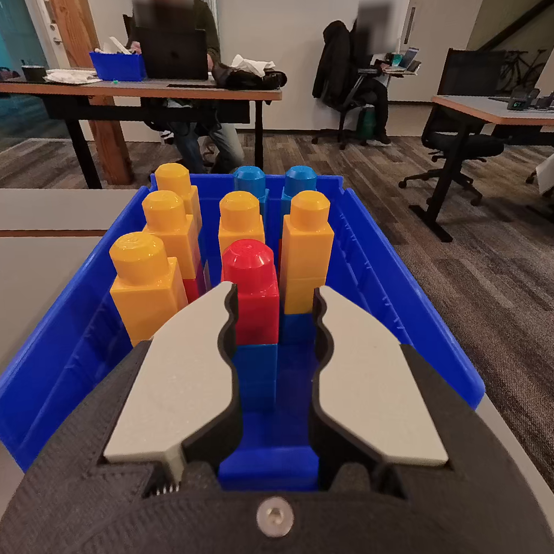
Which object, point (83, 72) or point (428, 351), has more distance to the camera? point (83, 72)
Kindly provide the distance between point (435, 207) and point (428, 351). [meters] 2.36
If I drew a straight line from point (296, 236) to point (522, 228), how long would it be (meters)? 2.80
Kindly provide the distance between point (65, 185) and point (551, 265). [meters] 3.66
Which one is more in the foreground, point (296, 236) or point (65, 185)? point (296, 236)
